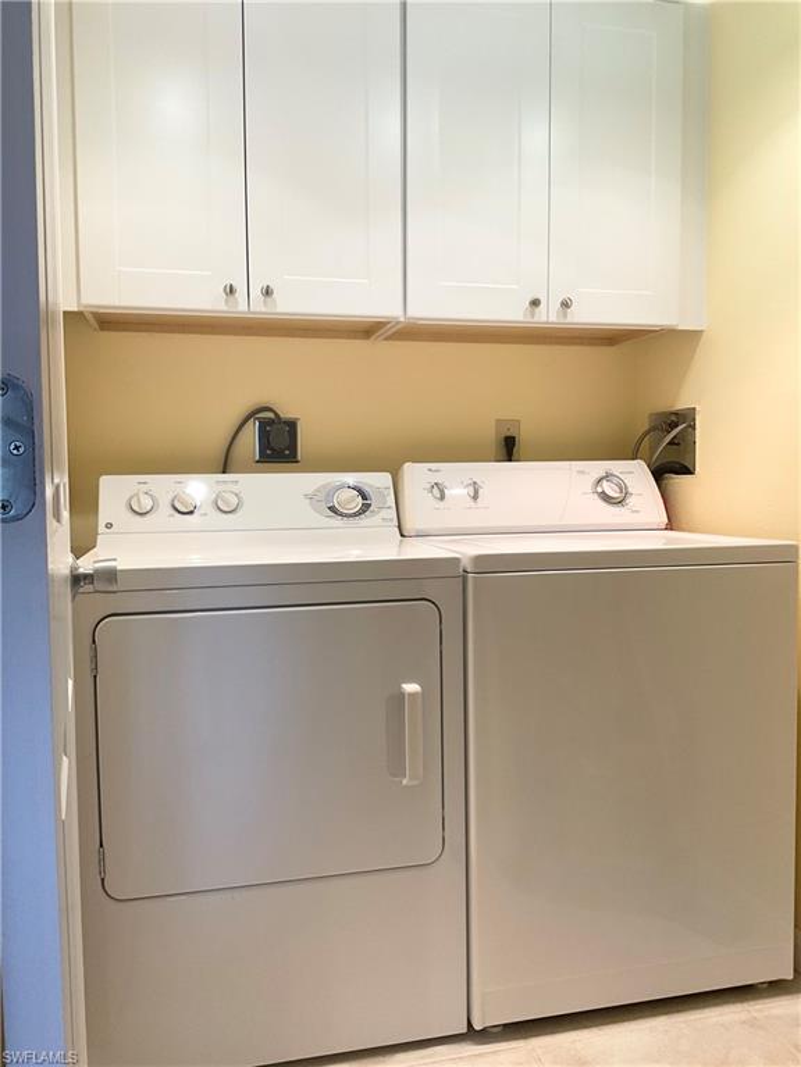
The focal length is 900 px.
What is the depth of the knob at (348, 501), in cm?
201.4
